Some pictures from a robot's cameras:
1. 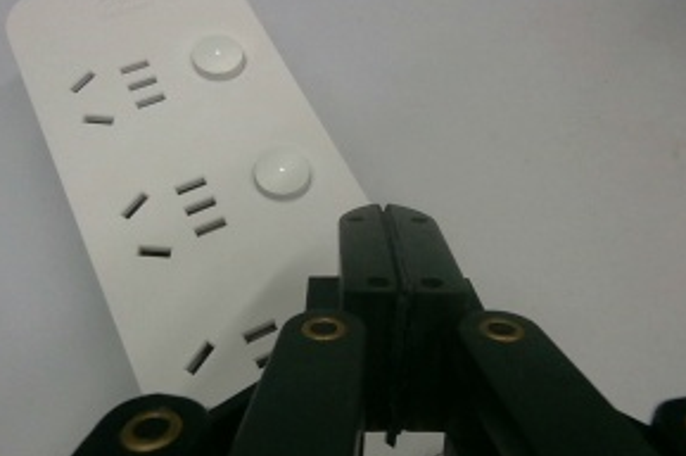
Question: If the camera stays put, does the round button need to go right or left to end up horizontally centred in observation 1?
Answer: right

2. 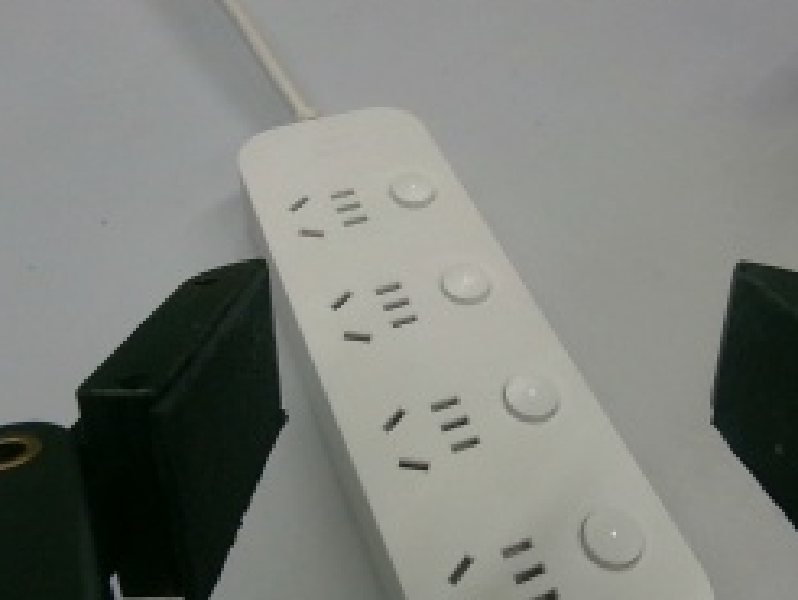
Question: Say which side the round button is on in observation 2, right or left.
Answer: right

